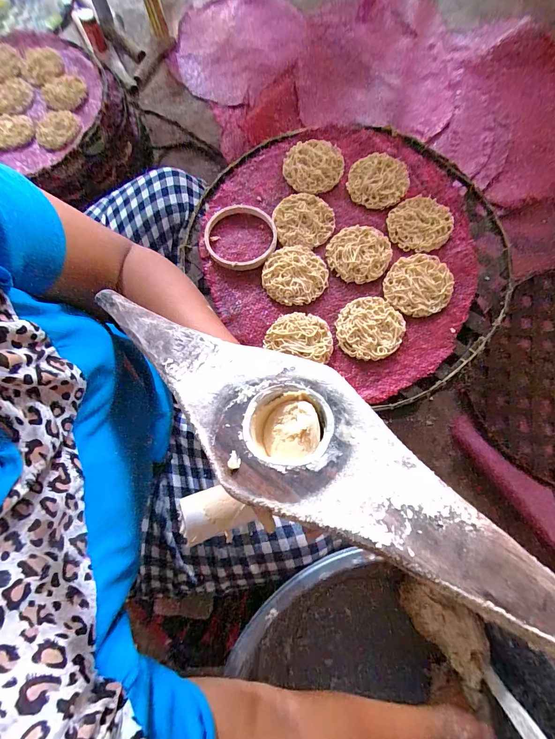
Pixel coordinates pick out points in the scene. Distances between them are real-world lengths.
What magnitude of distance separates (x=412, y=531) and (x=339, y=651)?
502 millimetres

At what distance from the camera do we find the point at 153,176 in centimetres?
46.2

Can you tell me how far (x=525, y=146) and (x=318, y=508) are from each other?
0.88 m

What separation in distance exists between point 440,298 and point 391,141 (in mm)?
226

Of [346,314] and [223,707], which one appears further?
[346,314]

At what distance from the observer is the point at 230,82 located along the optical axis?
823 mm

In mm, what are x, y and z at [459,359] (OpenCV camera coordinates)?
(203, -11, 367)

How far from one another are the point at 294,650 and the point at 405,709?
162 millimetres

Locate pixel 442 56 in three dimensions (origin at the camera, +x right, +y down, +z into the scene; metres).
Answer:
(0.347, -0.657, 0.691)

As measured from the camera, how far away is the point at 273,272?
1.289 ft

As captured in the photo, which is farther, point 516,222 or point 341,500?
point 516,222

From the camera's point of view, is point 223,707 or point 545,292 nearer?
point 223,707

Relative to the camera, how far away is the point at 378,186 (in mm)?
418

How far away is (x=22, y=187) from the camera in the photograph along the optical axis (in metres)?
0.23

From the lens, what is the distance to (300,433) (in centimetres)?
14.7

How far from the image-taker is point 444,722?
374 mm

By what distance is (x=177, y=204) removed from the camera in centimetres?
45.4

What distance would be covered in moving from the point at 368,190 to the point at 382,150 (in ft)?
0.23

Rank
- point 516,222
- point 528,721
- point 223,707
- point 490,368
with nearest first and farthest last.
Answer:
point 223,707
point 528,721
point 490,368
point 516,222

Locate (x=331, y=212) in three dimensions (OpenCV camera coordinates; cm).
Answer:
(6.8, -19.9, 41.6)

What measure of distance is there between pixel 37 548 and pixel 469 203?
545 millimetres

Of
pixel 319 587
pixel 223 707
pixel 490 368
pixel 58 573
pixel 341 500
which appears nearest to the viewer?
pixel 341 500

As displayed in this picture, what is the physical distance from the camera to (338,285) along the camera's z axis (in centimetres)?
40.1
